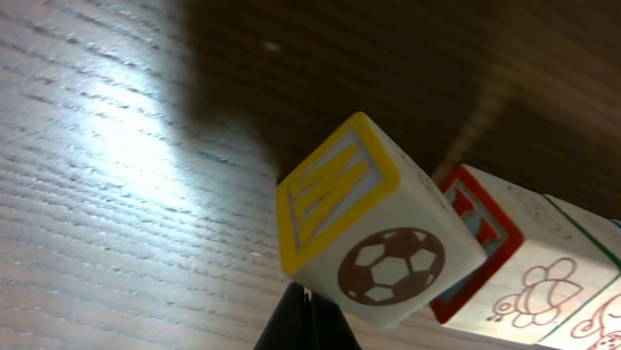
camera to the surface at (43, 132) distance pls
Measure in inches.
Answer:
About 3.0 inches
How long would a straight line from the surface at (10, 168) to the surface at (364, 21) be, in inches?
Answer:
About 3.3 inches
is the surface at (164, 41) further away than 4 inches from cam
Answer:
Nope
